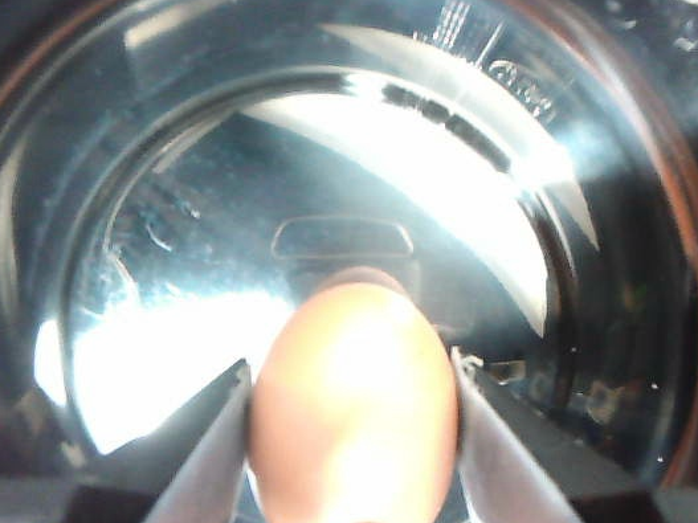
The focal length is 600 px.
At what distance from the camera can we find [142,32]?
13.0 cm

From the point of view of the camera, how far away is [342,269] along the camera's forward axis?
0.166 metres

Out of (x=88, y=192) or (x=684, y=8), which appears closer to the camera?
(x=684, y=8)

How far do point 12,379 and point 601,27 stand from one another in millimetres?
154

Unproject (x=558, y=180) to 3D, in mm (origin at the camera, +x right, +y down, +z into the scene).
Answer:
(53, -21, 151)

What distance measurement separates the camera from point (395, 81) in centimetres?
15.2

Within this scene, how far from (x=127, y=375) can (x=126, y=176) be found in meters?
0.055

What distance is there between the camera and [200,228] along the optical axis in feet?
0.540

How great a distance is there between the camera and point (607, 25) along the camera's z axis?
0.115 meters

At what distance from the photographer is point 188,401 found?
106 mm

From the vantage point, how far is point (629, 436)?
0.487 feet

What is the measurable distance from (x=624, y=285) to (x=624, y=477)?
0.243ft

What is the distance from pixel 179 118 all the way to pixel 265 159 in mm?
24

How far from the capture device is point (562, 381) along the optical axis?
16.7 cm

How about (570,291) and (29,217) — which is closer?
(29,217)

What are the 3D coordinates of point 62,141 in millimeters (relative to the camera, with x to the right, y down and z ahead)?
(-65, -27, 138)

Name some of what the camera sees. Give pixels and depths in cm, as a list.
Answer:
- brown-orange egg (352, 420): 10.2 cm
